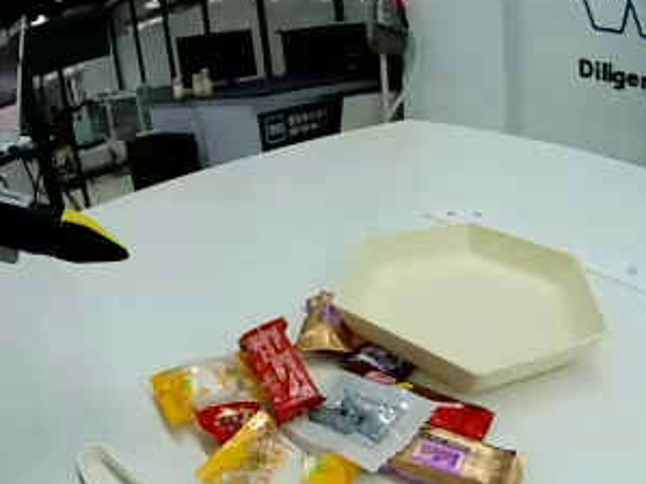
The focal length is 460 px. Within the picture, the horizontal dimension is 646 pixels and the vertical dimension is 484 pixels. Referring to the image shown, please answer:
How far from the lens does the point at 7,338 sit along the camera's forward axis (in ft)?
1.129

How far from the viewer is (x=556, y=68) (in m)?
2.288

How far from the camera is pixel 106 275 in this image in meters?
0.451

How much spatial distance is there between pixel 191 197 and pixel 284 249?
0.273 m

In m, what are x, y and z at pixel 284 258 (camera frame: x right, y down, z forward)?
(-0.039, 0.016, 0.462)

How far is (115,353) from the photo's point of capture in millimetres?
322

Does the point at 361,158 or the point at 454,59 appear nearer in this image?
the point at 361,158

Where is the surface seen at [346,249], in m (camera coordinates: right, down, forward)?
(0.025, 0.008, 0.473)

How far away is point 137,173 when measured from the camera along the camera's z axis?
2.791m

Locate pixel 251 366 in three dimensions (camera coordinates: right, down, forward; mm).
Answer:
(-44, 79, 279)

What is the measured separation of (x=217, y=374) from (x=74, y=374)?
0.126m

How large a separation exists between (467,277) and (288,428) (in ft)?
0.742

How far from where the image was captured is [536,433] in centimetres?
23.2

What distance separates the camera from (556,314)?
1.085ft

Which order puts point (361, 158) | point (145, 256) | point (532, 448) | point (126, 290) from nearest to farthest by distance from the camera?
point (532, 448) → point (126, 290) → point (145, 256) → point (361, 158)

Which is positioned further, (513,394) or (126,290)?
(126,290)

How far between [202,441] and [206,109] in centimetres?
254.5

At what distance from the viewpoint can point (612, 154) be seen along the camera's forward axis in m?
2.210

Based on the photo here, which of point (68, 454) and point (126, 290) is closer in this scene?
point (68, 454)

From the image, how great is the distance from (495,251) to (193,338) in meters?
0.283

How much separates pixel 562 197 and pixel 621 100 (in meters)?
2.119

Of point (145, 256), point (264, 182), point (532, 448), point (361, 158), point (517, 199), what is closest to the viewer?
point (532, 448)

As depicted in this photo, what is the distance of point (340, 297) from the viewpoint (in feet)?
1.050
